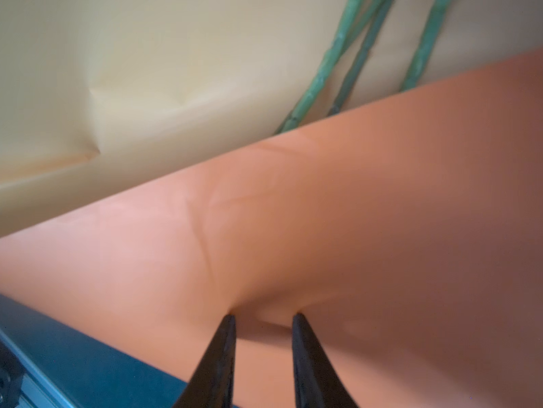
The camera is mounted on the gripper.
sensor-to-pixel column 232, row 240 distance (cm): 8.6
measured depth of pixel column 442, row 292 (cm): 8.7
est. distance pixel column 442, row 292 to pixel column 232, row 240 (cm): 7.8
